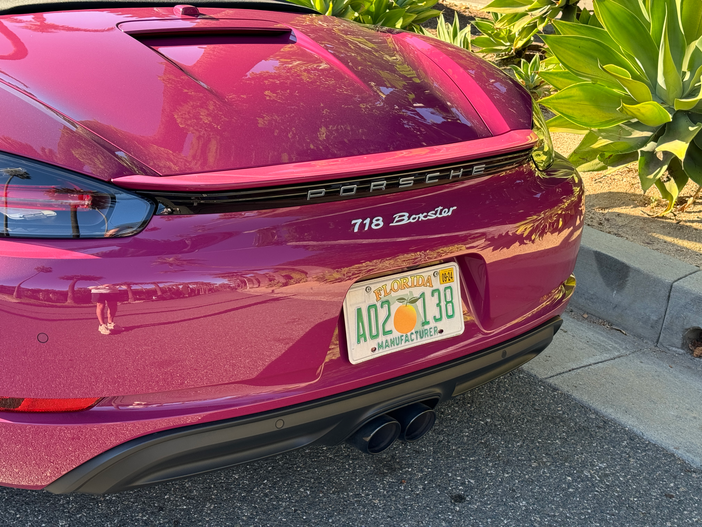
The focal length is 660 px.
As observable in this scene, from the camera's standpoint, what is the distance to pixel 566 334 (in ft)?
10.7

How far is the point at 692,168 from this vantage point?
3510 mm

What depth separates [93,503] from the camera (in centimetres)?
202

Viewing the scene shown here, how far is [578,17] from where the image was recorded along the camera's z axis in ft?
18.3

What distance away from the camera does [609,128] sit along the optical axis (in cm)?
353

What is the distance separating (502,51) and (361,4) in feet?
5.20

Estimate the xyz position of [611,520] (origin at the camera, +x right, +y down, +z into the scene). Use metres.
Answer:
(0.82, 0.81, 2.08)

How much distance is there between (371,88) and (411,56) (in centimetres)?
44

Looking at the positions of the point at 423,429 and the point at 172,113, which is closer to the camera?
the point at 172,113

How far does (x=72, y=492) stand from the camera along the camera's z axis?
1590mm

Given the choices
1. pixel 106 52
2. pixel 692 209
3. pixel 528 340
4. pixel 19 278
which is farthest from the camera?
pixel 692 209

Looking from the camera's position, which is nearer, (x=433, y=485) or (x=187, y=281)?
(x=187, y=281)

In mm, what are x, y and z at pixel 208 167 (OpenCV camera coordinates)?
(-328, -221, 1527)

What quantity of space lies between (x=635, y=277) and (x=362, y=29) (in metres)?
1.81

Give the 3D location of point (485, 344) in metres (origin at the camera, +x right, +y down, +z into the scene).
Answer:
(0.41, 0.24, 2.00)

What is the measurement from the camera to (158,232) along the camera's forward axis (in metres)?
1.48

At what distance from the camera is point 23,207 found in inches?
58.4

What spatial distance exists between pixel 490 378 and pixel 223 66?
1239 millimetres

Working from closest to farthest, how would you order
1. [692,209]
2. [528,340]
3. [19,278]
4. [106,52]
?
[19,278] < [106,52] < [528,340] < [692,209]

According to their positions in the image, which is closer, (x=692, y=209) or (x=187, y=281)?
(x=187, y=281)

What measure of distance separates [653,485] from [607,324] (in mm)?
1253

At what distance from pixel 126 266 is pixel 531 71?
4.54 metres

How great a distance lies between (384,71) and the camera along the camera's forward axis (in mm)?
2107
